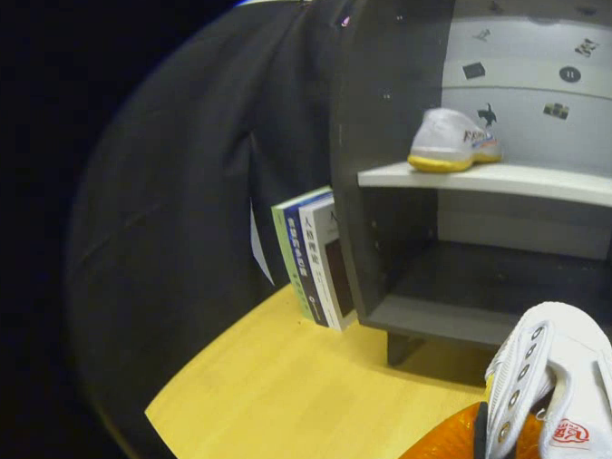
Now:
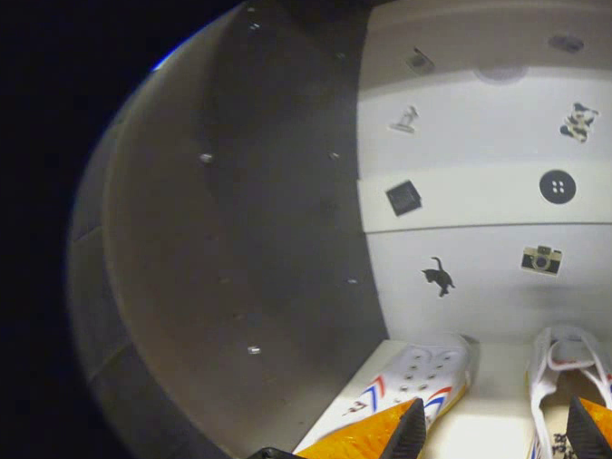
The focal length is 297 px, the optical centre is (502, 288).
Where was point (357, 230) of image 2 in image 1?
[439, 85]
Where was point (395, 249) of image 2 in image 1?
[463, 97]
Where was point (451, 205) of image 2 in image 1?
[503, 76]
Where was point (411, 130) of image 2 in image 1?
[484, 39]
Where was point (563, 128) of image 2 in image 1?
[576, 49]
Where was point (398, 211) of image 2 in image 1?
[469, 77]
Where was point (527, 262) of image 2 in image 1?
[547, 111]
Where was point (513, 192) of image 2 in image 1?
[542, 74]
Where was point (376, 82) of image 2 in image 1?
[466, 14]
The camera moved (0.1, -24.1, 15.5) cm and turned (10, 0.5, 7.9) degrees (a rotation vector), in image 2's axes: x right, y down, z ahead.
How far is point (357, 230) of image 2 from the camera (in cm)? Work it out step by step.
Same point in image 1: (439, 85)
Lens distortion: too large to triangulate
Estimated depth: about 30.7 cm
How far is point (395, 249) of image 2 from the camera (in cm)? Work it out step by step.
Same point in image 1: (463, 97)
Lens distortion: too large to triangulate
Estimated depth: about 32.8 cm
